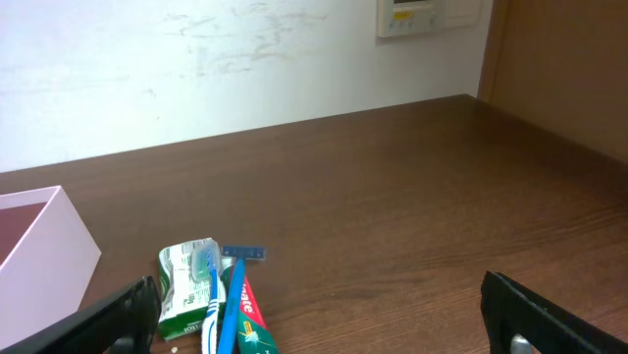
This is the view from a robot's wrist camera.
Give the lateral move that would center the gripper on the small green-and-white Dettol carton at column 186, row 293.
Left by 4 in
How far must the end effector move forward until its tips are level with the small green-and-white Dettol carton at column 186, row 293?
5 in
